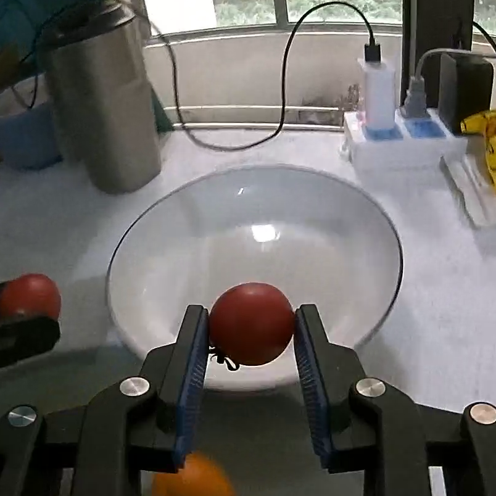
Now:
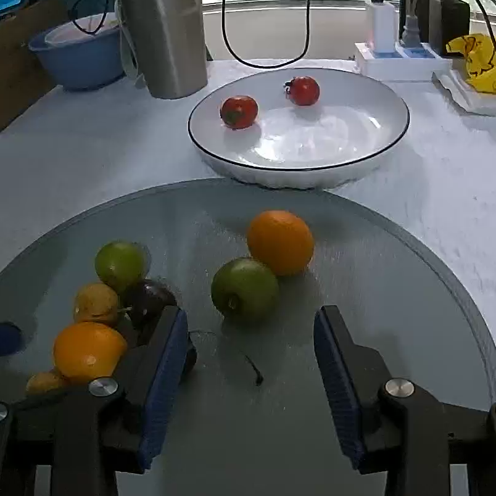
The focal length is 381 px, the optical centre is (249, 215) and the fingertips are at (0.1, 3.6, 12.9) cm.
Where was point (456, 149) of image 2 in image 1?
[464, 297]
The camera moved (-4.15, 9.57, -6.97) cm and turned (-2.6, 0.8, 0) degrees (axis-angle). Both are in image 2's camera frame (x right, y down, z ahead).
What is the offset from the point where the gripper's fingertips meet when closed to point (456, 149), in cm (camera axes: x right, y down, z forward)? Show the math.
In image 1: (464, 297)
Lens distortion: too large to triangulate
Depth by eye ~ 27.6 cm
Right of the camera ~ 17.0 cm
Down from the camera ~ -5.4 cm
From the fingertips = (right, down, depth) - fingertips = (17.0, -5.4, 27.6) - (0.1, 3.6, 12.9) = (16.9, -9.0, 14.7) cm
Would the fingertips close on that exact spot? no
